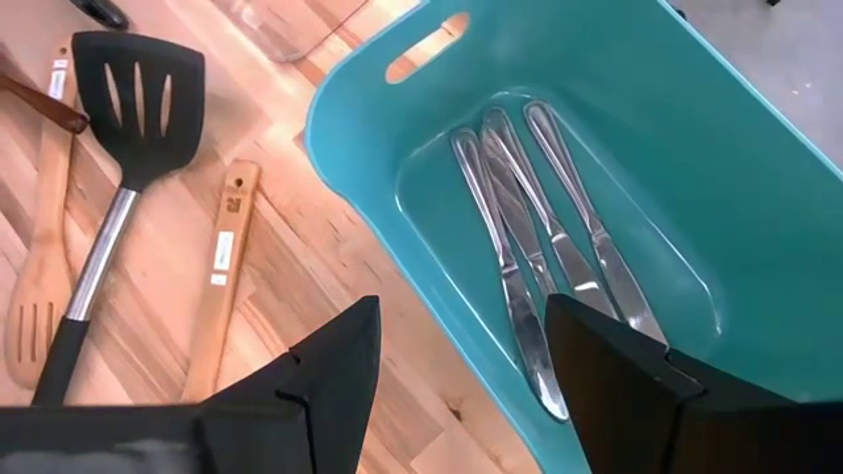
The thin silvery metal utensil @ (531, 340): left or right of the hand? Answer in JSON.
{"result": "right"}
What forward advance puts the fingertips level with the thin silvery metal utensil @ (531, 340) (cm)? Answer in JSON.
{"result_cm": 15.7}
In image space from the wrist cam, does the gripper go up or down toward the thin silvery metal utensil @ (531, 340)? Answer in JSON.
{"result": "down"}
